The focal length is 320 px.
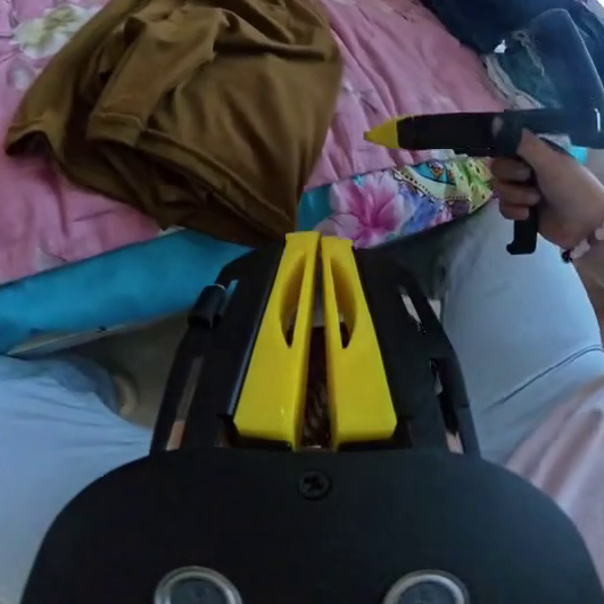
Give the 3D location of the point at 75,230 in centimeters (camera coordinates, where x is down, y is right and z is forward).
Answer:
(-4.7, -17.9, 21.3)

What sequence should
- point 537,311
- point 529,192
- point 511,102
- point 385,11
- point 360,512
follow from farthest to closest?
point 511,102
point 385,11
point 537,311
point 529,192
point 360,512

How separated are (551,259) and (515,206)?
0.216m

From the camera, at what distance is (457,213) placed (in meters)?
0.472

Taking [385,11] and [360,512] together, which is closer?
[360,512]

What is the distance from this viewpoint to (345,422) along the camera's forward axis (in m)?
0.067

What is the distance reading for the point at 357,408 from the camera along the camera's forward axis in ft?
0.226

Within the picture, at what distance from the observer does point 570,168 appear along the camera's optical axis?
167mm

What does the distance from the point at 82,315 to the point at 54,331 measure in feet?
0.099

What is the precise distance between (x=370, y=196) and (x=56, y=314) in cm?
34.2

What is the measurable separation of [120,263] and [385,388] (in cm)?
24.1

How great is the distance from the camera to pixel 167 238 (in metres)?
0.253

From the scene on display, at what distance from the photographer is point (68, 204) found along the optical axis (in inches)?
8.13

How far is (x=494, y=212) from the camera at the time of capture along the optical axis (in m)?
0.452

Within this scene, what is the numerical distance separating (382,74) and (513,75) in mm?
497

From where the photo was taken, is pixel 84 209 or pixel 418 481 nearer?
pixel 418 481

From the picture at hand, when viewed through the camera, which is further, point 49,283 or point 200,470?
point 49,283

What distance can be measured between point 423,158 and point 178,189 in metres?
0.318

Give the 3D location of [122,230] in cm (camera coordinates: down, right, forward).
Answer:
(-5.1, -14.5, 23.1)

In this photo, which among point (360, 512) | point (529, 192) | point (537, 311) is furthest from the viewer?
point (537, 311)

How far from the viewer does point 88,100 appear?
0.207 m

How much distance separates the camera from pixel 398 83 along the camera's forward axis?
1.216ft

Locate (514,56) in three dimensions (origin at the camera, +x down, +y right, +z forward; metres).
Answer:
(-0.589, 0.536, 0.523)
